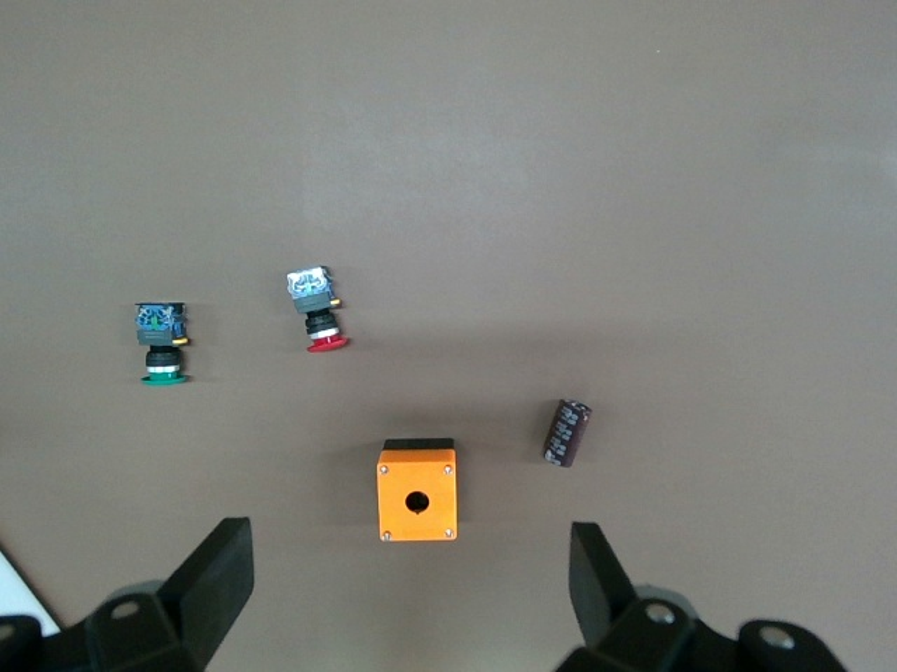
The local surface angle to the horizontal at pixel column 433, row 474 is 7 deg.
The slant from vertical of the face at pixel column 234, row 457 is 90 deg.
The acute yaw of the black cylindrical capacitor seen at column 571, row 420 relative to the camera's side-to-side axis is 72 deg.
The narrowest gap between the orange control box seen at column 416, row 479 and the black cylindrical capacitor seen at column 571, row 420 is 9.2 centimetres.
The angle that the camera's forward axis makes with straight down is 10 deg.
